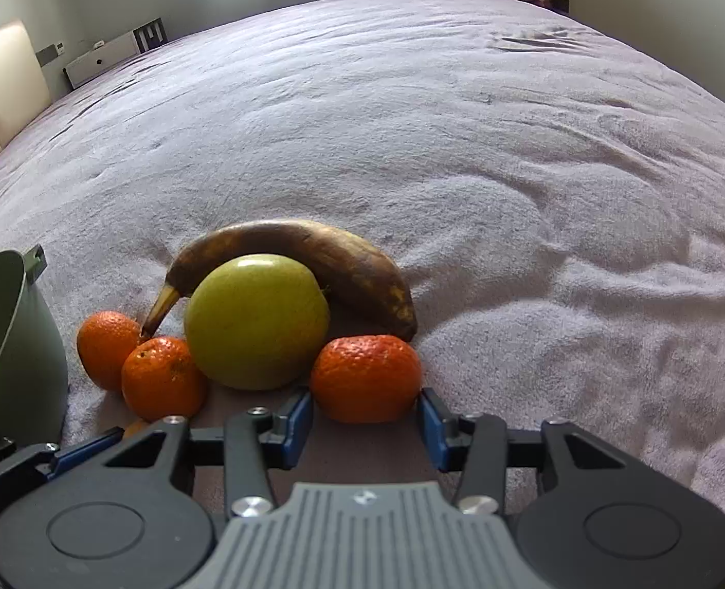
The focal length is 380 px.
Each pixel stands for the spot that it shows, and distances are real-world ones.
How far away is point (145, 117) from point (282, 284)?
1.847 feet

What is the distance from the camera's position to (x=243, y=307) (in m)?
0.163

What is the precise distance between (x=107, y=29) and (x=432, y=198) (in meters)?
2.495

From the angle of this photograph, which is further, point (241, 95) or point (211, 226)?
point (241, 95)

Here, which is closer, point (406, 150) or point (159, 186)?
point (406, 150)

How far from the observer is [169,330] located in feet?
0.701

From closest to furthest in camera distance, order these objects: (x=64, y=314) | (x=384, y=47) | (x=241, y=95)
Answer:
(x=64, y=314), (x=241, y=95), (x=384, y=47)

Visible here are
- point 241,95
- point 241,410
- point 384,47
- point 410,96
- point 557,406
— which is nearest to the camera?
point 557,406

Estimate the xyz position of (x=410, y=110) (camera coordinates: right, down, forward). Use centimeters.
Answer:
(4.6, -18.0, 34.4)

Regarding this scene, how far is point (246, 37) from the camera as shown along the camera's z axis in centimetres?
81.2

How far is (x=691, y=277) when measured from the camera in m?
0.183

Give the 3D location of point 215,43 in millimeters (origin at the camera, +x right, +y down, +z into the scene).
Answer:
(-422, -723, 876)

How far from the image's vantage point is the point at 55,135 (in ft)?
2.225

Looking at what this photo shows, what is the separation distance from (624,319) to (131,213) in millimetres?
400

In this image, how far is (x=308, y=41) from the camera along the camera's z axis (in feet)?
2.082

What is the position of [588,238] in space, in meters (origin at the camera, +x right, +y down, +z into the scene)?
(0.143, -0.036, 0.213)

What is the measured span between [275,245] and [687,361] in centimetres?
23.5

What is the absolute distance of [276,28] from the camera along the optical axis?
0.821 meters

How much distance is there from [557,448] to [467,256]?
0.499ft

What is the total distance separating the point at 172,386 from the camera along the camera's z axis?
16.5 cm

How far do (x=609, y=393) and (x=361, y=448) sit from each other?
11.9cm

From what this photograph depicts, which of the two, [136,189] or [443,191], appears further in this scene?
[136,189]

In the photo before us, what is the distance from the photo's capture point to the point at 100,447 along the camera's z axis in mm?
137
